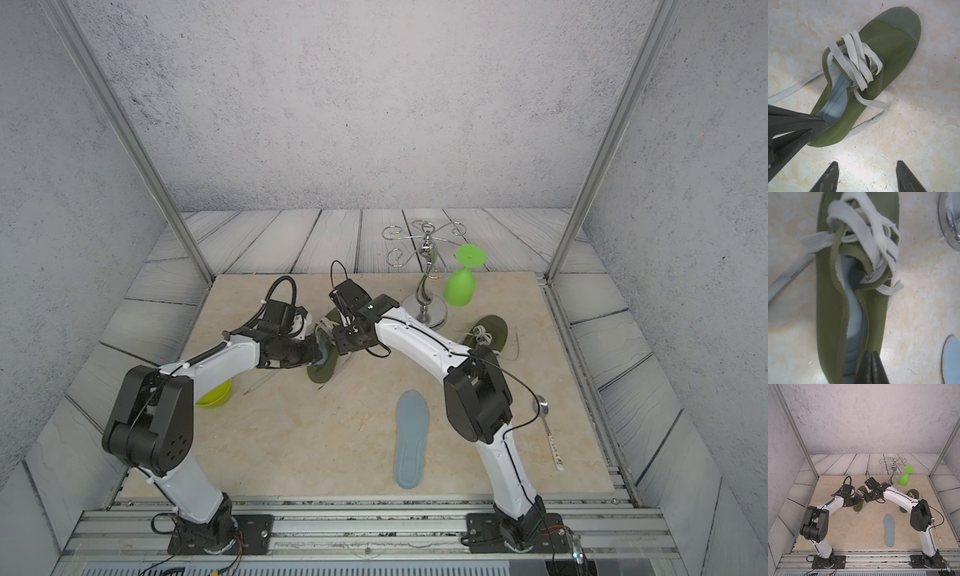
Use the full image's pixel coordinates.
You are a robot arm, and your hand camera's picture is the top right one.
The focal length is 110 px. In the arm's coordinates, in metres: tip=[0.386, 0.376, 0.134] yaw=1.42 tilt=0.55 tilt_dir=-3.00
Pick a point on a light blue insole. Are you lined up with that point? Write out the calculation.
Light blue insole: at (834, 103)
Spot straight below the gripper: (879, 132)
Error right in the image ≈ -0.057 m
Error up in the image ≈ 0.050 m
Image right, in the arm's axes = (cos(yaw), sin(yaw)) = (cos(1.42), sin(1.42)) = (0.150, 0.989)
Image up, in the arm's axes = (-sin(yaw), cos(yaw)) = (-0.989, 0.150)
Move = error right * image right + error up * image up = -0.057 * (0.150, 0.989) + 0.050 * (-0.989, 0.150) = (-0.058, -0.049) m
New position = tip + move = (0.386, 0.376) + (-0.058, -0.049) = (0.328, 0.327) m
Distance to move = sqrt((-0.058)^2 + (-0.049)^2) = 0.076 m
Lined up (within 0.02 m)? 0.076 >= 0.02, so no
